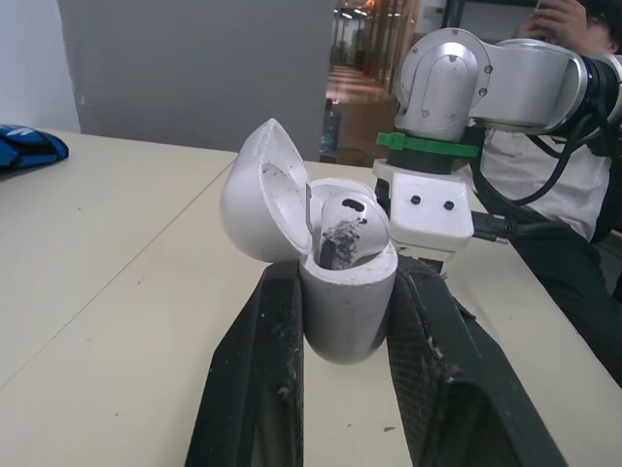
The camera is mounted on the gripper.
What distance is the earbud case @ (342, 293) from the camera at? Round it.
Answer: 3 inches
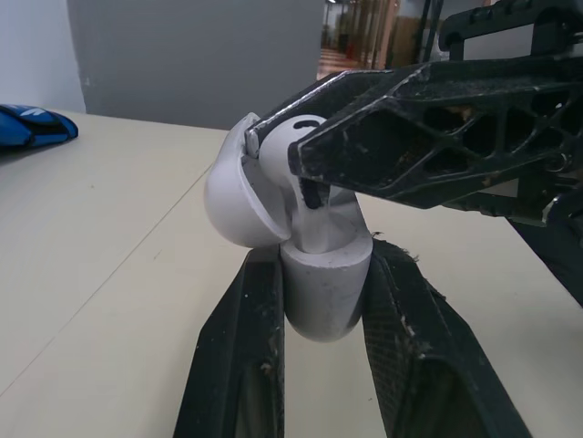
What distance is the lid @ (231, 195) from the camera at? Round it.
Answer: 3 inches
